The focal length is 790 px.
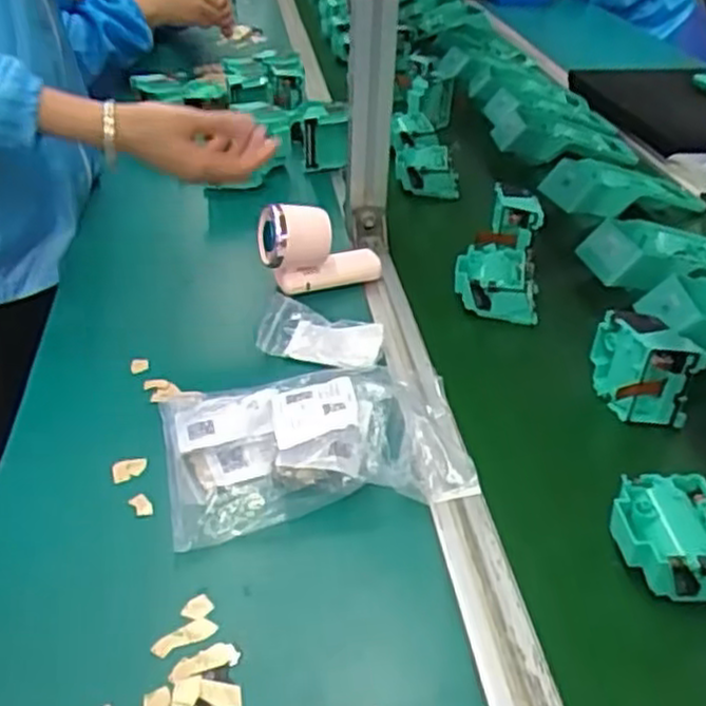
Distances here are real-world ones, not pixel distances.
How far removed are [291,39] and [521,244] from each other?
1.211 m

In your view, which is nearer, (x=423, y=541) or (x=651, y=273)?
(x=423, y=541)

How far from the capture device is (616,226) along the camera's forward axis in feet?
2.673

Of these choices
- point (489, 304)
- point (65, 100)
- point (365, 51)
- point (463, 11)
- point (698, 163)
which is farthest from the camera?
point (463, 11)

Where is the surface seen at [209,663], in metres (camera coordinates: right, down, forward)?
(-0.080, 0.172, 0.438)

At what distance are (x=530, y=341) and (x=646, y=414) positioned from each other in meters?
0.144

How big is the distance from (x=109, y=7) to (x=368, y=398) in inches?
36.15

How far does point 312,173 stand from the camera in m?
1.026

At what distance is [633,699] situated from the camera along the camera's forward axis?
0.484 meters

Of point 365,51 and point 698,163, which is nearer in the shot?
point 365,51

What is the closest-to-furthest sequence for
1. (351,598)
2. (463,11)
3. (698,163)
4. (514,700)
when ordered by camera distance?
1. (514,700)
2. (351,598)
3. (698,163)
4. (463,11)

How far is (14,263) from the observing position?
2.694 ft

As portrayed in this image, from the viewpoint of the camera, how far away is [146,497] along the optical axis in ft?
1.748

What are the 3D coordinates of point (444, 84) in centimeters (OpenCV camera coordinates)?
(14.0, -41.1, 120.7)

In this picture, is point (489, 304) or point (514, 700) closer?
point (514, 700)

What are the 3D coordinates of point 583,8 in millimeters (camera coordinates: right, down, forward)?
(598, -896, 2058)

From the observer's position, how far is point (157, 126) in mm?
652

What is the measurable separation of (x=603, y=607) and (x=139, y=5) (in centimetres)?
115.6

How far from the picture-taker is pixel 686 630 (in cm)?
48.5

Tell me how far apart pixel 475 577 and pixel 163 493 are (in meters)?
0.215

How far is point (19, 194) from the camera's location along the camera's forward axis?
75.6 cm

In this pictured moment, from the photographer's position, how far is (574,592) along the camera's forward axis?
1.743 feet

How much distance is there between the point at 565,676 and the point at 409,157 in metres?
0.661
